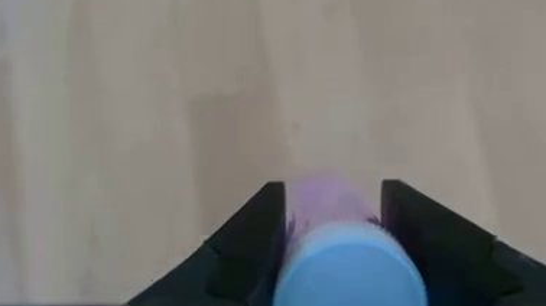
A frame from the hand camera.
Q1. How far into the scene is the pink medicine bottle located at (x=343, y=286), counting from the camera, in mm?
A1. Roughly 75 mm from the viewpoint.

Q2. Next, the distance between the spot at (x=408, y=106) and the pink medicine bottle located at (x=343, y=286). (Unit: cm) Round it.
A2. About 17 cm, straight-line.

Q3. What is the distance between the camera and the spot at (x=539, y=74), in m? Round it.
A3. About 0.22 m.

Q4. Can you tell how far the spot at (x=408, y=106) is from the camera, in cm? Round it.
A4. It's about 23 cm away.

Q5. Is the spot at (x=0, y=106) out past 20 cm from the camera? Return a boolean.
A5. True

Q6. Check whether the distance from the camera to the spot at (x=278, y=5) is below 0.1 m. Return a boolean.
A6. False

